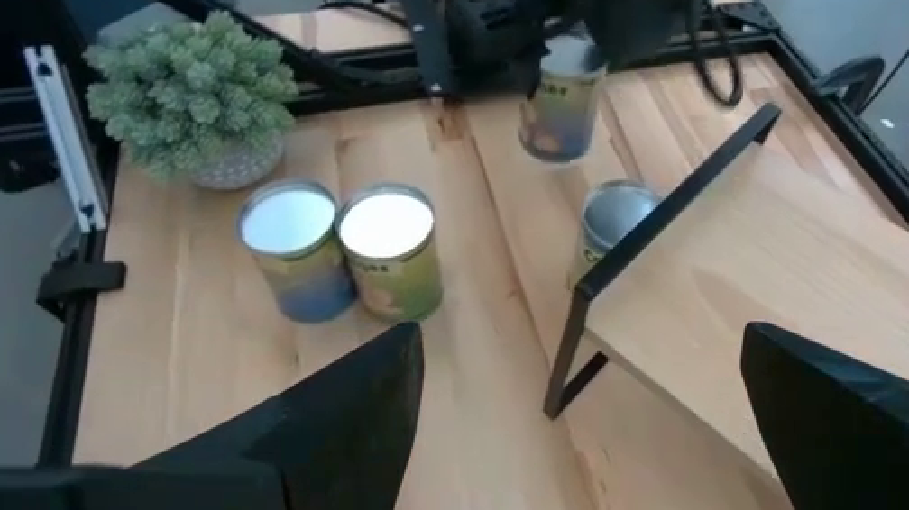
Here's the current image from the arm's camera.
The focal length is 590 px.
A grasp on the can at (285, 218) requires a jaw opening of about 2.1 inches.
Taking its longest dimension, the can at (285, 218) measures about 4.4 inches.
